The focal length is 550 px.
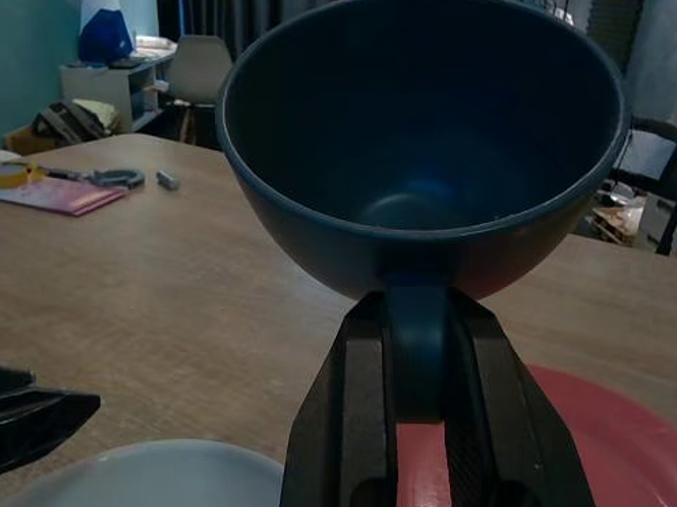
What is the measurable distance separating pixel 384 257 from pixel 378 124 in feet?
0.275

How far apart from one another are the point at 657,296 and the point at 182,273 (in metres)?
0.435

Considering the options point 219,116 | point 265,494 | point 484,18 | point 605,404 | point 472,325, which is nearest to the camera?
point 472,325

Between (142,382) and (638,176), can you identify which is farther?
(638,176)

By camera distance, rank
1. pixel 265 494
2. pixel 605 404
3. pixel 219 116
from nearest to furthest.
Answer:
pixel 219 116, pixel 265 494, pixel 605 404

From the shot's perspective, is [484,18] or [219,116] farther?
[484,18]

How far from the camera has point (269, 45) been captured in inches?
5.44

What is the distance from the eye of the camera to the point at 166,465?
0.253 m

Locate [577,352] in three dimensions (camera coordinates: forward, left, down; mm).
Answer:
(413, -183, 75)

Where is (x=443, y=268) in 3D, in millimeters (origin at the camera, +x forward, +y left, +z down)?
(97, -19, 2)

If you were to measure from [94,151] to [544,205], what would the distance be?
81.7 centimetres

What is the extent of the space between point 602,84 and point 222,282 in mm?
404

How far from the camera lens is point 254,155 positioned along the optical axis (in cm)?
13.4

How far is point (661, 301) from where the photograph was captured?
19.33 inches

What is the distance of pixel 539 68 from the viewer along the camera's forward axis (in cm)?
14.1

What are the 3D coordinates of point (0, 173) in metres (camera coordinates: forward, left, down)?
(0.651, 0.403, -0.096)

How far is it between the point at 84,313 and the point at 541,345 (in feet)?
1.169

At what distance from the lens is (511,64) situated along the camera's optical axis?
148 millimetres

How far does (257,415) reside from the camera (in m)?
0.340

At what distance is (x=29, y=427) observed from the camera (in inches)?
7.80

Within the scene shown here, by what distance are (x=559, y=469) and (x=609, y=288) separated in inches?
19.57

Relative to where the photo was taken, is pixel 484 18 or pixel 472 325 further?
pixel 484 18

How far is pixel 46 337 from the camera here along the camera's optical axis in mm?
397
